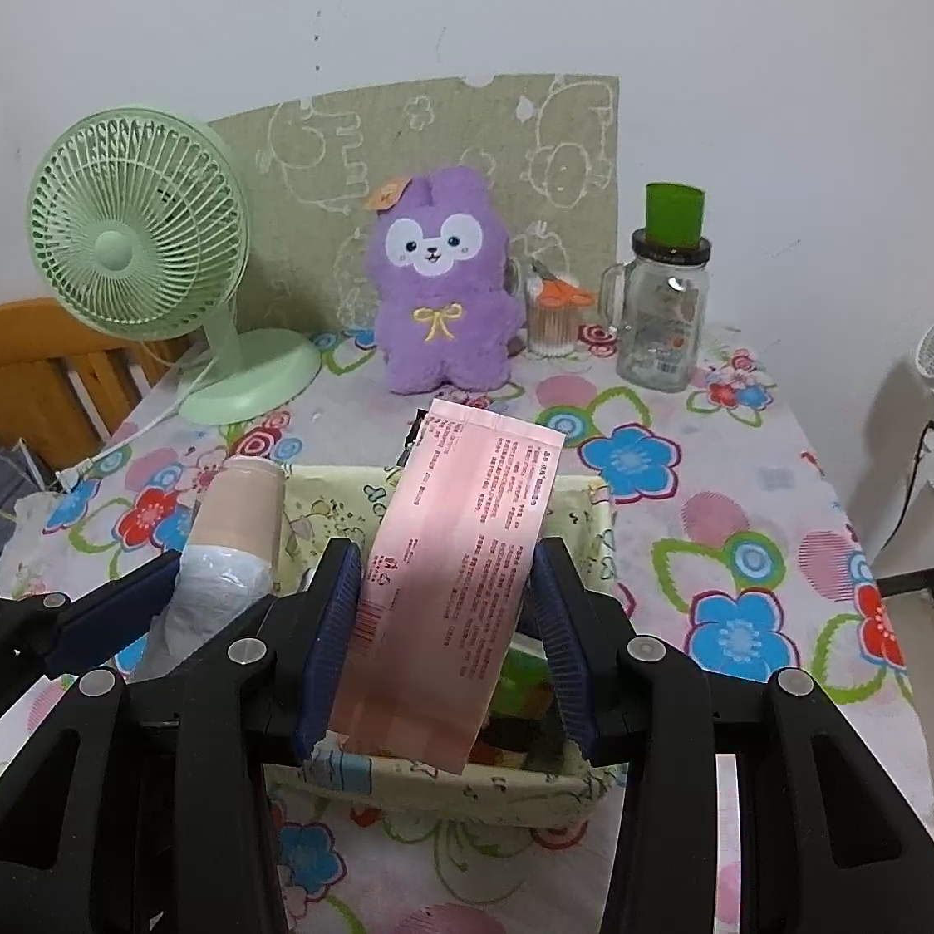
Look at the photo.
Dragging both straight at the camera, does the green desk fan reach it before the pink packet @ <450, 557>?

No

Suppose a haze effect is added that grows stronger toward the bottom of the picture; which of the pink packet @ <450, 557> or the green desk fan looks hazier?

The pink packet

If someone named the wrong side of the pink packet @ <450, 557> for the green desk fan from the camera's view, which side would a correction say: right or left?

Left

Suppose the green desk fan stays put and the pink packet @ <450, 557> gets nudged away from it. Seen from the camera, does the pink packet @ <450, 557> slide left or right?

Right

In image coordinates where y increases downward, which object has the smaller y value: the pink packet @ <450, 557> or the green desk fan?

The green desk fan

Which statement about distance from the camera is false: the pink packet @ <450, 557> is nearer or the green desk fan is nearer?

The green desk fan is nearer

